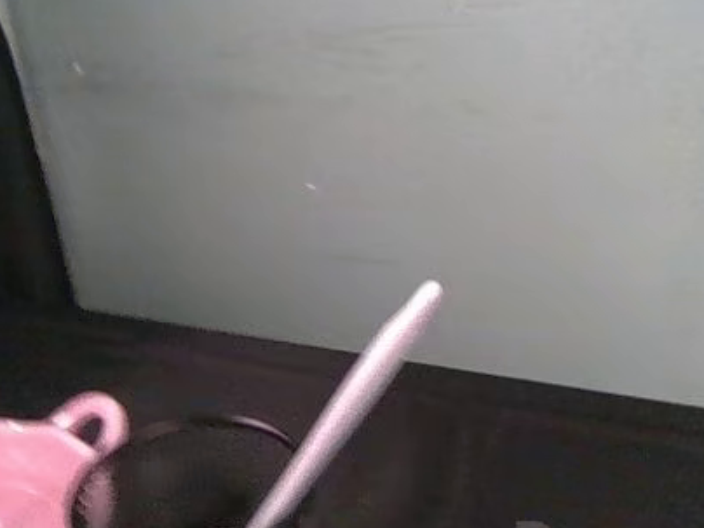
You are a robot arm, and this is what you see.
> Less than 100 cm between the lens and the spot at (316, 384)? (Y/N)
Y.
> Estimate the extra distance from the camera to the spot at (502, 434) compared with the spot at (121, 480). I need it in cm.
Around 16.0 cm.
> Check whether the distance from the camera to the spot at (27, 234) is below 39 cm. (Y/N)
N.
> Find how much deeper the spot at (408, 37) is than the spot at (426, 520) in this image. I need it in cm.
Around 35.7 cm.
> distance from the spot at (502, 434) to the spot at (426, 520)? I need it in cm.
Around 8.7 cm.
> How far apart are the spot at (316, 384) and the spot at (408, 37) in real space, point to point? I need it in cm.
Around 41.1 cm.
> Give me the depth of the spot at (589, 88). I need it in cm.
Around 68.5 cm.
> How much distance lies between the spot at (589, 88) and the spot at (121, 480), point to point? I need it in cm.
Around 58.7 cm.
